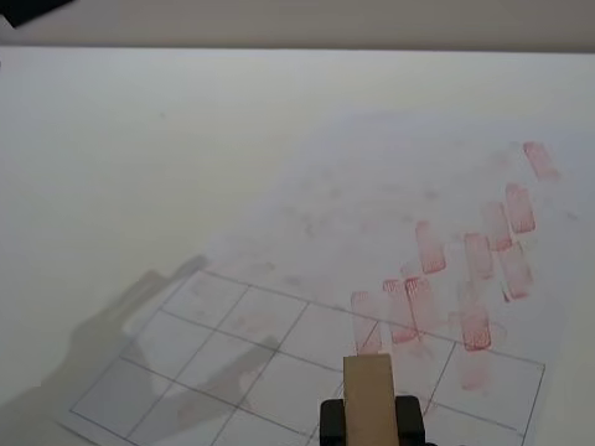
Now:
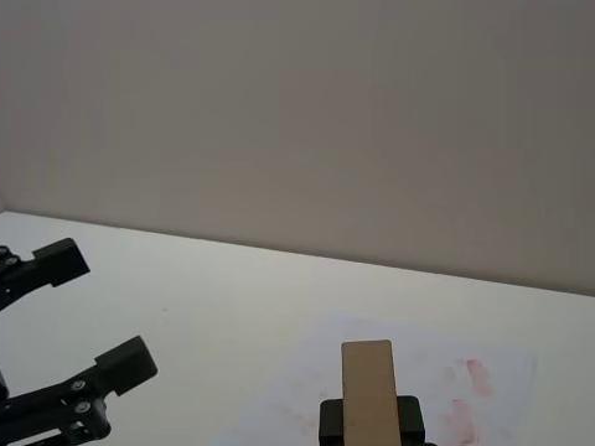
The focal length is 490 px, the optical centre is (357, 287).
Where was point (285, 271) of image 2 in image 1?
[305, 76]
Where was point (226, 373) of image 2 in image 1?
[238, 175]
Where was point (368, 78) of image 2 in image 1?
out of view
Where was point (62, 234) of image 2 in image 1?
[58, 62]
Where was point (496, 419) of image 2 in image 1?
[561, 201]
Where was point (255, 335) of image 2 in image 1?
[271, 137]
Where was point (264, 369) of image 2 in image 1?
[281, 169]
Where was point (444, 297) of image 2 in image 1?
[495, 86]
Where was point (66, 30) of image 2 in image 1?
out of view
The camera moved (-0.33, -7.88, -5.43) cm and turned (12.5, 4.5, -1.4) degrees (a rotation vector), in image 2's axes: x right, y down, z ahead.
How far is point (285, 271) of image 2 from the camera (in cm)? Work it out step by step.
In image 1: (305, 76)
Lens distortion: small
Corrected for the turn = (305, 76) rotated by (-12.5, -4.5, 1.4) degrees = (274, 190)
Parallax in y = 190 - 271 = -81 px
Pixels from centre = 190 - 287 = -97 px
Depth = (focal length × move down - pixels from centre × move ahead) / parallax = (490 × (-7.88) - (-97) × (-5.43)) / (-81) = (-3861.2 - 526.71) / (-81) = -4387.91 / (-81) = 54.2 cm
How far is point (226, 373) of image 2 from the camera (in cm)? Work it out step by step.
In image 1: (238, 175)
Lens distortion: small
Corrected for the turn = (238, 175) rotated by (-12.5, -4.5, 1.4) degrees = (201, 279)
Parallax in y = 279 - 373 = -94 px
Pixels from centre = 279 - 287 = -8 px
Depth = (focal length × move down - pixels from centre × move ahead) / parallax = (490 × (-7.88) - (-8) × (-5.43)) / (-94) = (-3861.2 - 43.44) / (-94) = -3904.64 / (-94) = 41.5 cm
